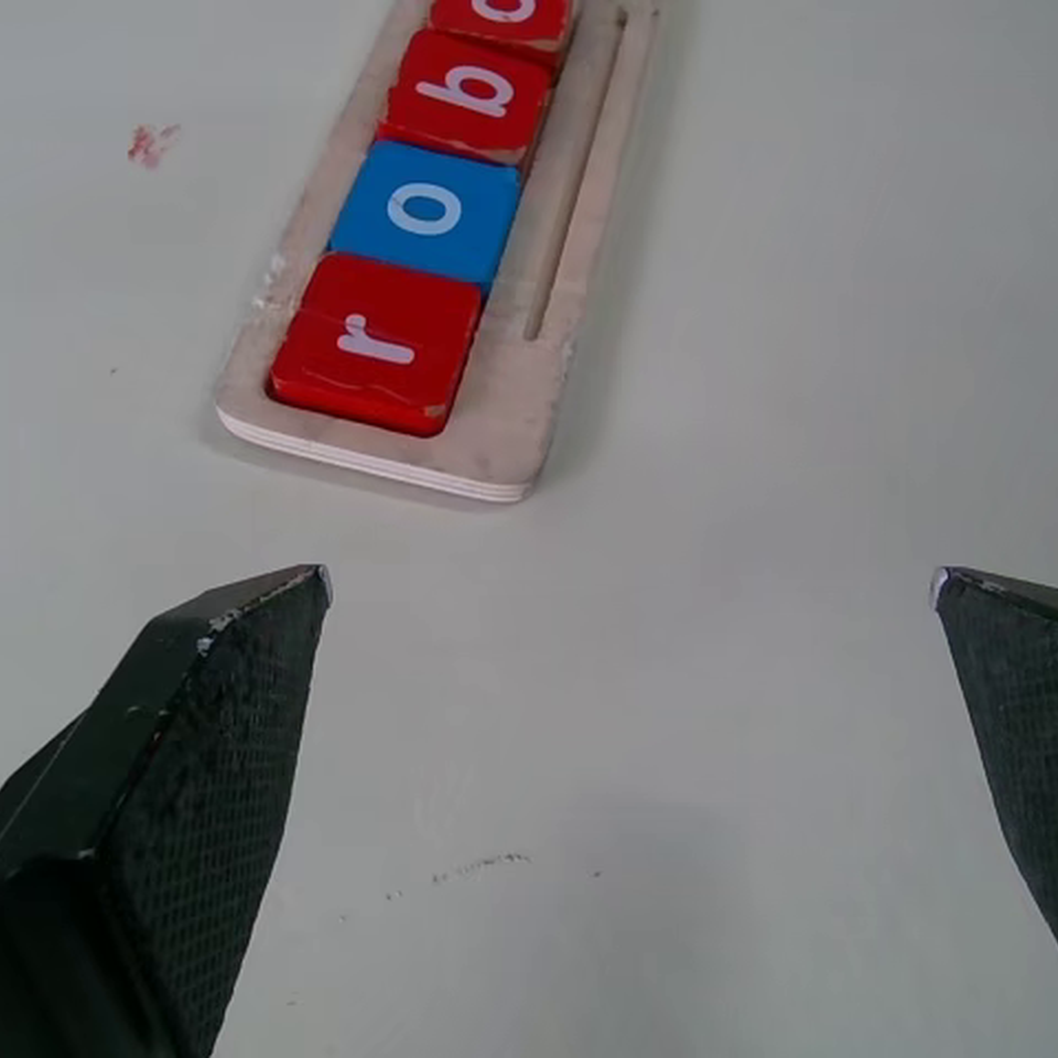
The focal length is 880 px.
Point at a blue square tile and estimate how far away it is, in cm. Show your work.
Location: (426, 210)
Opposite edges: (354, 189), (508, 234)
Size in the image = √((508 - 354)² + (234 - 189)²) = 160 px
Real size ≈ 3.1 cm
Depth = focal length × real size / size in the image = 880 × 3.1 / 160 = 17.1 cm
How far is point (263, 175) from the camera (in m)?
0.18
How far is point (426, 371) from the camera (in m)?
0.15
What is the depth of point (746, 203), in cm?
19.0
